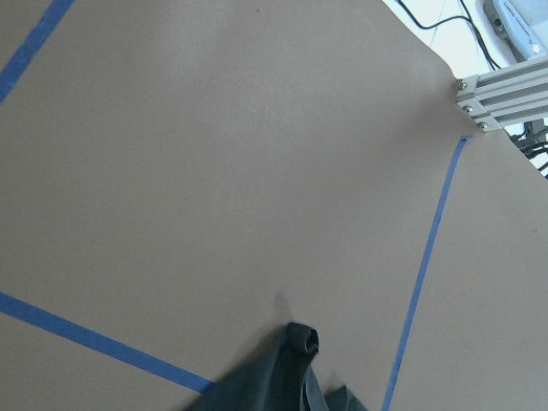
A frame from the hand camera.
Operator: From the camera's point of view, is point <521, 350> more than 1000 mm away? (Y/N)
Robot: N
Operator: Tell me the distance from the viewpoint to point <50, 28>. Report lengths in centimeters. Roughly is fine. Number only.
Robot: 31
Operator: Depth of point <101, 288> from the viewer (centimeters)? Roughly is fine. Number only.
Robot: 31
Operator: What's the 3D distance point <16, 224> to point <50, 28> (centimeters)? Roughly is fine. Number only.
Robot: 13
